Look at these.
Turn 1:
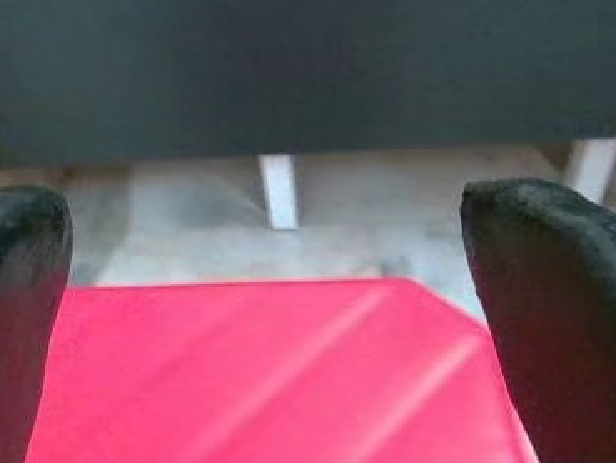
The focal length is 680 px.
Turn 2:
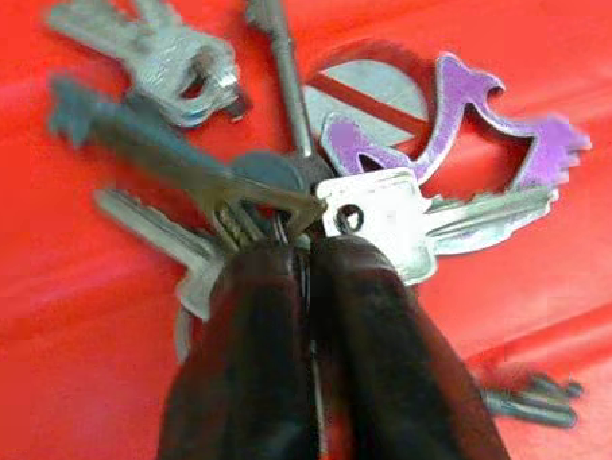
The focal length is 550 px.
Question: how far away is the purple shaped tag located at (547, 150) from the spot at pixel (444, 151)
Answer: 0.025 metres

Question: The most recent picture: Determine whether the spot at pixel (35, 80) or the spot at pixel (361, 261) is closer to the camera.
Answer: the spot at pixel (361, 261)

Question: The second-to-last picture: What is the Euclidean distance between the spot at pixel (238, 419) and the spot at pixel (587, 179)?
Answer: 0.688 metres

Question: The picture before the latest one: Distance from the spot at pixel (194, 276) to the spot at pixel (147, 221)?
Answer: 0.142 metres

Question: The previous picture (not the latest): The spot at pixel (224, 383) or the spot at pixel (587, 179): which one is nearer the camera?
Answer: the spot at pixel (224, 383)

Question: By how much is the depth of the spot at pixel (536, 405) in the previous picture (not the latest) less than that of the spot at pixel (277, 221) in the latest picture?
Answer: 0.026 metres

